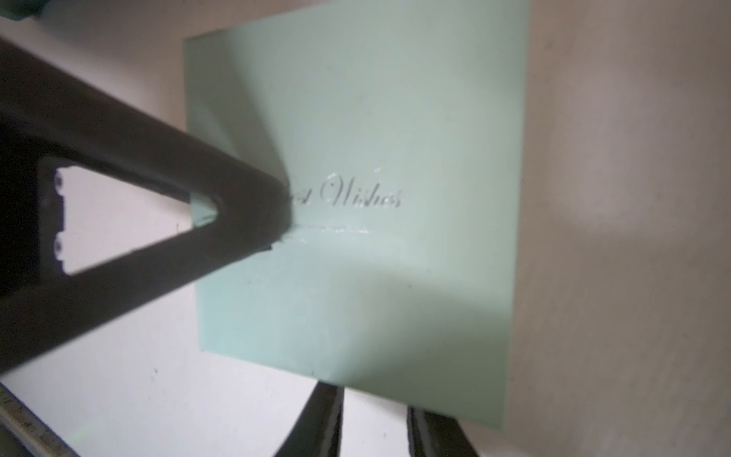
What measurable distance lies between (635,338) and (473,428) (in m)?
0.057

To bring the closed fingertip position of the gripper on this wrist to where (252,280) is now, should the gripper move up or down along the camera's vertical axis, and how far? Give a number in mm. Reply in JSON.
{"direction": "up", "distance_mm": 35}

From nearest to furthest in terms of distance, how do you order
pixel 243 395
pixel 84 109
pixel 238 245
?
pixel 84 109 → pixel 238 245 → pixel 243 395

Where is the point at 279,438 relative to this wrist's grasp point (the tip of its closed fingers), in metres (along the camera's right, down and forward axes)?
(-0.041, 0.041, 0.024)

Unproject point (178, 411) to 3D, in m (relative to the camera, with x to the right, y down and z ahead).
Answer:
(-0.103, 0.095, 0.140)

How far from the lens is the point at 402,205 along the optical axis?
0.066m

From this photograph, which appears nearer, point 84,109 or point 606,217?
point 84,109

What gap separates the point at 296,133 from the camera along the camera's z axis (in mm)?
73

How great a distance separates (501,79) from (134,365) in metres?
0.217

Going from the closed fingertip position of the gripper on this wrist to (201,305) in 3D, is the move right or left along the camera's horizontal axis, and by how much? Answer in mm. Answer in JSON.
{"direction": "left", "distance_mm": 56}

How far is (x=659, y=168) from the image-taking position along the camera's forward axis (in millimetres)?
69

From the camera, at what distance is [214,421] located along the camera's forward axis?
0.130 meters

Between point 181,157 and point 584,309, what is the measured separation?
0.384 ft

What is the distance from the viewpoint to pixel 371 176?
0.222ft

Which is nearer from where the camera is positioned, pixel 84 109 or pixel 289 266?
pixel 84 109

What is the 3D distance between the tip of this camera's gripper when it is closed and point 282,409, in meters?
0.052

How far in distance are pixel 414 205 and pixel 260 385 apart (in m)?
0.112

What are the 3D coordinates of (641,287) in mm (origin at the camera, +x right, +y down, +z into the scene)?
(79, 16, 73)

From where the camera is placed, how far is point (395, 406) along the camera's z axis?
3.92 inches

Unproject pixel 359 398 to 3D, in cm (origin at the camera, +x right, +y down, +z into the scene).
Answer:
(-0.2, 6.5, 10.4)

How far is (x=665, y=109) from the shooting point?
0.068m

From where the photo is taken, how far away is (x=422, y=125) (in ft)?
0.216

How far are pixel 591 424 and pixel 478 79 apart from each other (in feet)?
0.336

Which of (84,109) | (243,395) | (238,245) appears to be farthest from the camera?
(243,395)

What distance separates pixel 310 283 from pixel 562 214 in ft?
0.253

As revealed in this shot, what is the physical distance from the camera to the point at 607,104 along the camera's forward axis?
7.1 cm

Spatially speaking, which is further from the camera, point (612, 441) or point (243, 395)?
point (243, 395)
